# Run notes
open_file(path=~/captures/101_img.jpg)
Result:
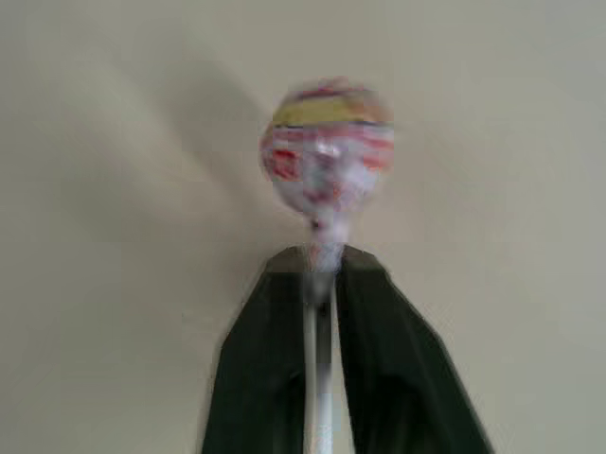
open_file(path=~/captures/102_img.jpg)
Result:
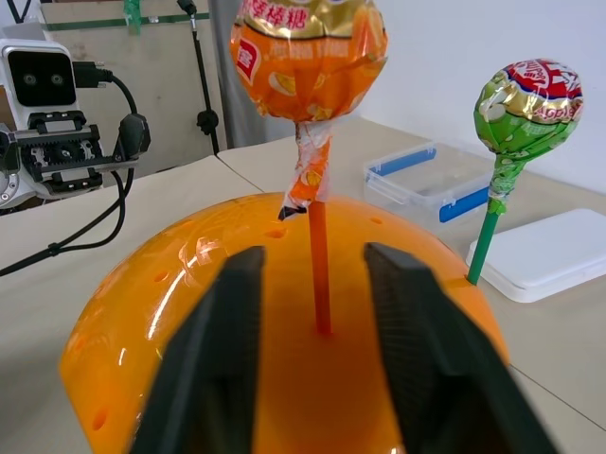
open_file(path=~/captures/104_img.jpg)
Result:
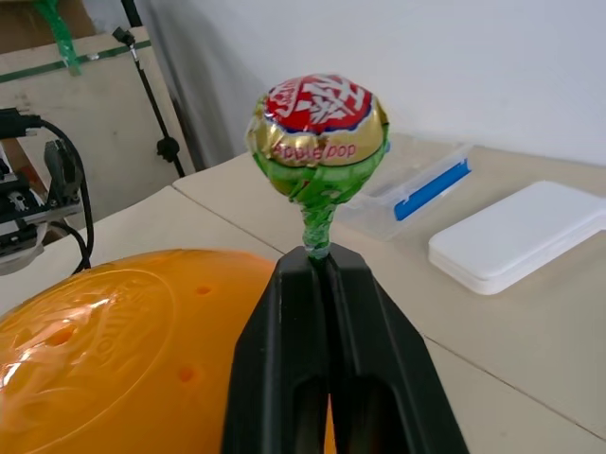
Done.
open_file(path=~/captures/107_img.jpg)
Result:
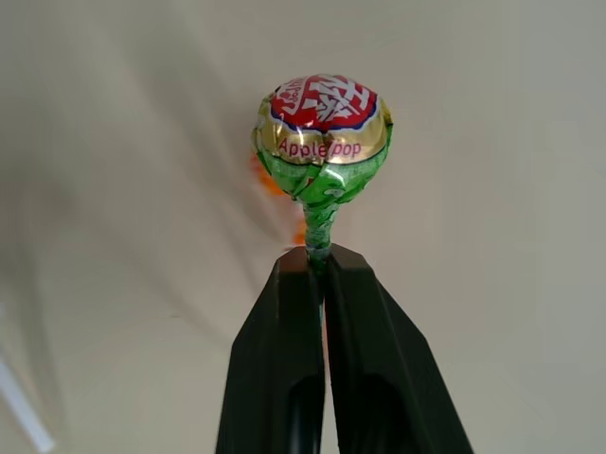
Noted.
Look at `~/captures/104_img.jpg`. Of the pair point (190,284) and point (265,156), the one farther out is point (190,284).
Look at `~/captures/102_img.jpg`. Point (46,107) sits 0.275 m from the camera.
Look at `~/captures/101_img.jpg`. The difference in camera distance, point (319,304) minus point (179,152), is -0.025 m.
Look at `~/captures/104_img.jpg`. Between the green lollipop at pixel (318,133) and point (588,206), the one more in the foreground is the green lollipop at pixel (318,133).
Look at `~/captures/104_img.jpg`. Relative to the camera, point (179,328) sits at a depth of 0.106 m.
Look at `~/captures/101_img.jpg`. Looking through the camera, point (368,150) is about 0.074 m away.
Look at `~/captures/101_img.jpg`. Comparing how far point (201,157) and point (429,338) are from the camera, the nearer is point (429,338).
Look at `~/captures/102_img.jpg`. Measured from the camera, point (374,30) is 0.081 m away.
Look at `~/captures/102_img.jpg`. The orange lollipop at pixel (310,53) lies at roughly 0.078 m from the camera.
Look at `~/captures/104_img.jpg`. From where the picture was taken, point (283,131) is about 0.073 m away.
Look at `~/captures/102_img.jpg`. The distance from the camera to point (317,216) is 0.098 m.
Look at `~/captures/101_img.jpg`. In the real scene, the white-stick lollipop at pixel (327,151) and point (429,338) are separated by 0.039 m, point to point.
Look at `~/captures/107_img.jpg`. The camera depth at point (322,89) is 0.077 m.
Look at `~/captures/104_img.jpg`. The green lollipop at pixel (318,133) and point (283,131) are 0.007 m apart.
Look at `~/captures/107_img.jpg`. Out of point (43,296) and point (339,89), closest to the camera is point (339,89).
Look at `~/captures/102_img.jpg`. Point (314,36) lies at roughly 0.078 m from the camera.
